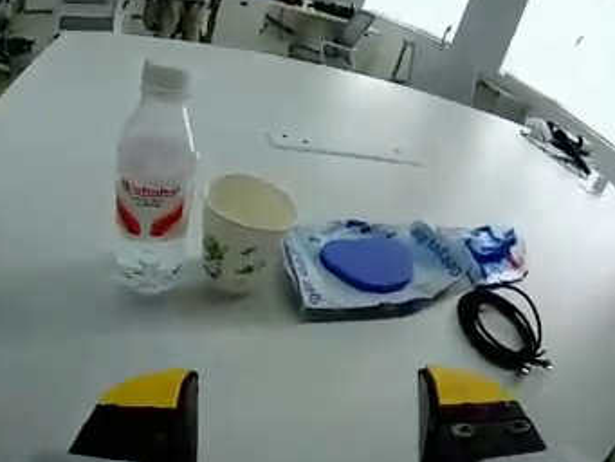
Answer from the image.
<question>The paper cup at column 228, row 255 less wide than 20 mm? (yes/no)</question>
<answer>No.</answer>
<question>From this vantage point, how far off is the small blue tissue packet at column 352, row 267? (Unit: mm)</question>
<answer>Roughly 364 mm.</answer>
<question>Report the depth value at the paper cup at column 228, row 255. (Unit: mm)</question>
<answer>About 274 mm.</answer>
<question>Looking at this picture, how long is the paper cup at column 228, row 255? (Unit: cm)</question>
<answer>Estimated 9.3 cm.</answer>
